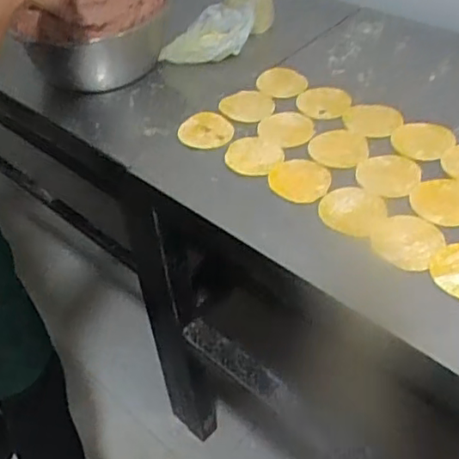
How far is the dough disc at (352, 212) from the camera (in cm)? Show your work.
Opposite edges: (317, 212), (387, 212)
Real span ≈ 8.6 cm
Span in pixels = 387 − 317 = 70 px
Focal length ≈ 600 px
Distance from the camera = focal length × real span ÷ span in pixels = 600 × 8.6 ÷ 70 = 73.7 cm
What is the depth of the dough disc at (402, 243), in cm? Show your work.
Opposite edges: (377, 223), (432, 257)
Real span ≈ 7.5 cm
Span in pixels = √((432 − 377)² + (257 − 223)²) = 65 px
Distance from the camera = focal length × real span ÷ span in pixels = 600 × 7.5 ÷ 65 = 69.2 cm
